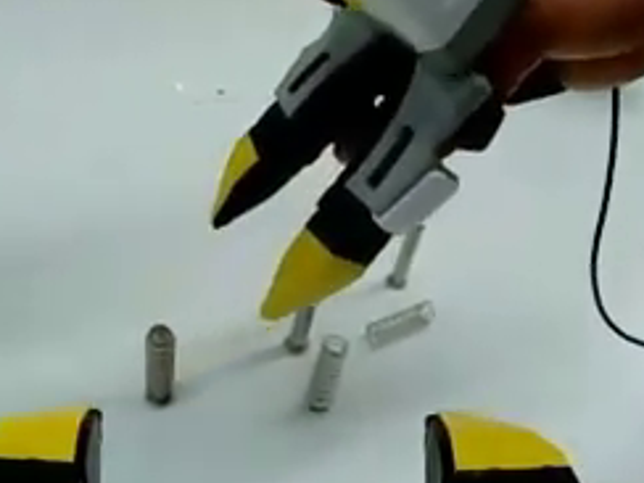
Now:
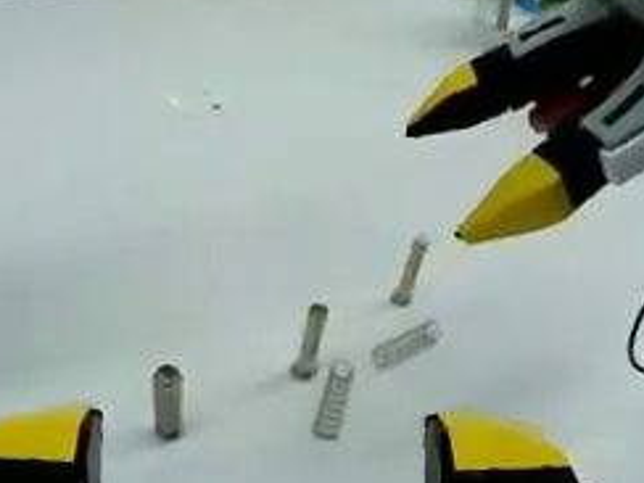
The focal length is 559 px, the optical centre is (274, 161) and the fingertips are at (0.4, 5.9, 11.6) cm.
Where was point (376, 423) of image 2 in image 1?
[369, 399]
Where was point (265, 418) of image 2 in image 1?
[258, 388]
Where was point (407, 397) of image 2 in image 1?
[401, 374]
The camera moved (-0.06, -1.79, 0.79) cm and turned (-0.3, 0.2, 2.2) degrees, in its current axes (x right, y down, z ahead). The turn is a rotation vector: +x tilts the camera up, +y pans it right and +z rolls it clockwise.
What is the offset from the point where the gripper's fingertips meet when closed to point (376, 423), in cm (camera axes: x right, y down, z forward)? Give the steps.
In image 1: (369, 399)
Lens distortion: too large to triangulate
Depth ≈ 30.6 cm
Right of the camera ≈ 6.1 cm
Down from the camera ≈ 15.7 cm
Offset = (right, down, depth) - fingertips = (6.1, 15.7, 30.6) - (0.4, 5.9, 11.6) = (5.7, 9.8, 19.0) cm
If I closed now, would that point be between the fingertips? no
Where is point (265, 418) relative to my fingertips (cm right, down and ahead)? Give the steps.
In image 1: (258, 388)
Lens distortion: too large to triangulate
Depth ≈ 30.4 cm
Right of the camera ≈ -0.6 cm
Down from the camera ≈ 15.1 cm
Offset = (right, down, depth) - fingertips = (-0.6, 15.1, 30.4) - (0.4, 5.9, 11.6) = (-1.0, 9.2, 18.8) cm
If I closed now, would that point be between the fingertips? no
